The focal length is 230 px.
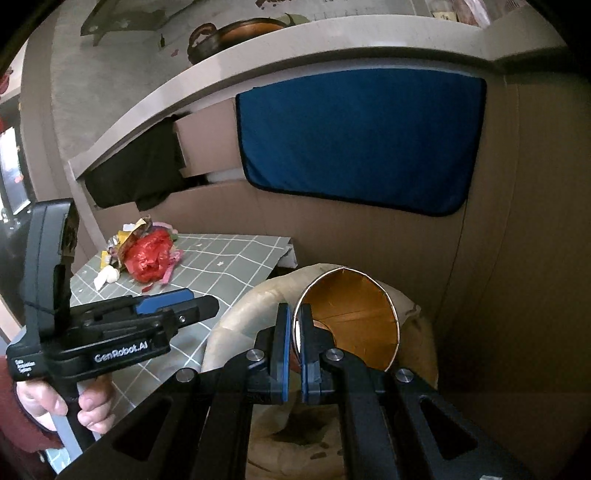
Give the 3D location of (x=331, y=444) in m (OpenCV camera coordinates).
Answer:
(0.028, 0.147, 0.123)

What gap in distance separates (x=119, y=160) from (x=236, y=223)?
1.390ft

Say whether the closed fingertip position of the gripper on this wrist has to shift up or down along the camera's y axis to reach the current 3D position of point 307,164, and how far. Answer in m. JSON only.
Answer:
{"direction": "up", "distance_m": 0.165}

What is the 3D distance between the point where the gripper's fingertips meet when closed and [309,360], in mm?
50

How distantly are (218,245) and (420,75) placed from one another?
0.45 metres

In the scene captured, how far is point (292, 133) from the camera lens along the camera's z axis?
0.997ft

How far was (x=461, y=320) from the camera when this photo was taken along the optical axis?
347 mm

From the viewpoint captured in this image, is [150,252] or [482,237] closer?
[482,237]

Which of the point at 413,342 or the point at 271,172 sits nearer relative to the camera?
the point at 413,342

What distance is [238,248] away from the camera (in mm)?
413

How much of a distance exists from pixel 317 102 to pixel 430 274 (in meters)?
0.34

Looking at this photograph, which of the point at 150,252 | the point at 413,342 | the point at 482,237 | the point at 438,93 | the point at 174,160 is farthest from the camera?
the point at 174,160

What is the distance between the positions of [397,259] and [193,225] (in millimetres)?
447

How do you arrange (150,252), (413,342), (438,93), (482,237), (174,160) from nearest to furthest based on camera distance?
(413,342) → (438,93) → (482,237) → (150,252) → (174,160)

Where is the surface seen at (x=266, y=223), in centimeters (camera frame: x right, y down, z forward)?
(-5.2, -5.0, 42.7)

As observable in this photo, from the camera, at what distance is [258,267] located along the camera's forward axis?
0.37 m

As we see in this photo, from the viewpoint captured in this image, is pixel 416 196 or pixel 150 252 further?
pixel 150 252

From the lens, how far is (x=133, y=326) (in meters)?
0.10

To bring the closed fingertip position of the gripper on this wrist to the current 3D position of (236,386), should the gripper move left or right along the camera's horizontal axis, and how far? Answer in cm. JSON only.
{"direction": "left", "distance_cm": 2.0}

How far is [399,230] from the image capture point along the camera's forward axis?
1.111ft

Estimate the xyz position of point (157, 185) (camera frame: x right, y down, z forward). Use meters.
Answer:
(-0.324, -0.153, 0.456)

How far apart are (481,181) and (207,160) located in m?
0.47

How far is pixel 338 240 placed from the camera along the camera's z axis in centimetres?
39.1

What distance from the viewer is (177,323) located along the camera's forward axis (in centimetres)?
13.7

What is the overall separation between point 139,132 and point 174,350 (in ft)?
1.66

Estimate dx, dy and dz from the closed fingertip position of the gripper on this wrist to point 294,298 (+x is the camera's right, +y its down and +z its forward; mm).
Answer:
(-1, 22, 137)

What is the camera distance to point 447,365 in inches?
15.00
